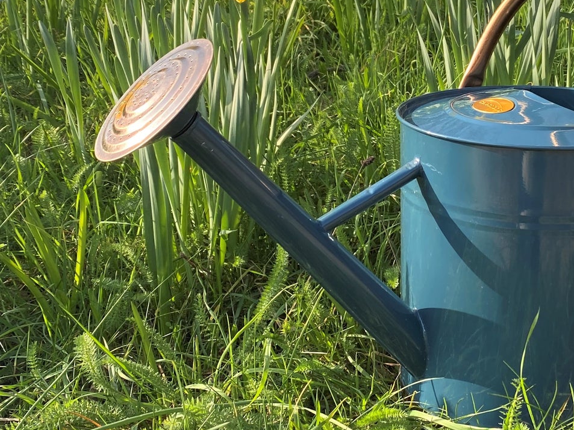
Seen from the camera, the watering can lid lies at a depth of 0.864 m.
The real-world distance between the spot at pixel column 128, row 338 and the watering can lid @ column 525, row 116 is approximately 0.397 m.
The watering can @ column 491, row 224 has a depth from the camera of 0.843 m.
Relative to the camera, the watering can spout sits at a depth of 0.820 m.
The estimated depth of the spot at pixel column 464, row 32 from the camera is 1.177 m.
